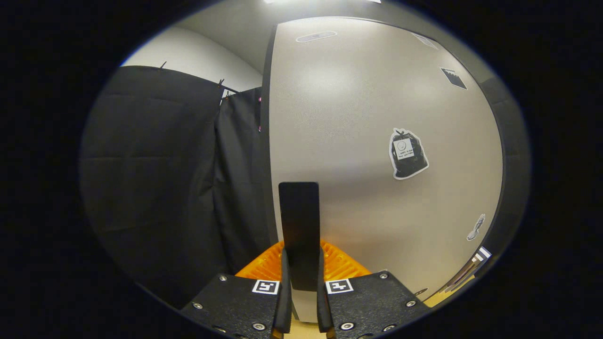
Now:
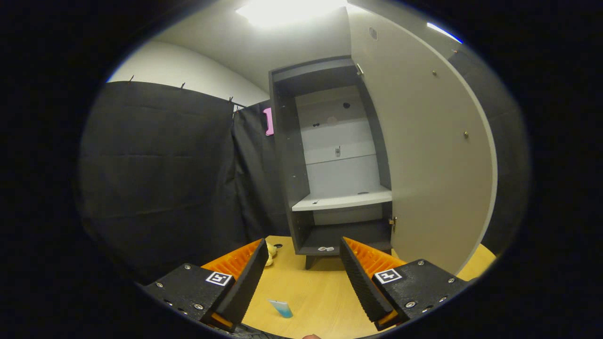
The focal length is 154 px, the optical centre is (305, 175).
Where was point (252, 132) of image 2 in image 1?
[242, 126]
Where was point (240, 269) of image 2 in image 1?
on the gripper
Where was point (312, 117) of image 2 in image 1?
hidden
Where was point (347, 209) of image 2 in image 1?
hidden
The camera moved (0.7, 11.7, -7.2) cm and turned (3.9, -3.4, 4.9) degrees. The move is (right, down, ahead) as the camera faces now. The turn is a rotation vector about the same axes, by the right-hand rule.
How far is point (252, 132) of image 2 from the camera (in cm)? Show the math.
Same point in image 1: (242, 126)
Lens distortion: too large to triangulate
Estimated depth ≈ 121.0 cm
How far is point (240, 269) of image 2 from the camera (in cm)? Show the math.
Same point in image 1: it moves with the camera, so can't triangulate
Estimated depth ≈ 8.4 cm
